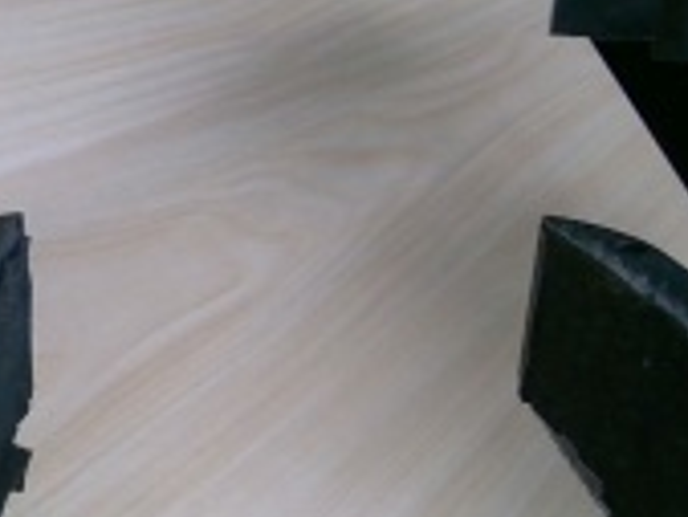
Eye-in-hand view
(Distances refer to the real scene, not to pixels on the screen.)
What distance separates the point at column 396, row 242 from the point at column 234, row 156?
0.078 m

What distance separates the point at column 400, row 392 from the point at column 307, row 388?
0.043 m

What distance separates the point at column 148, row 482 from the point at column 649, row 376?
0.179 m

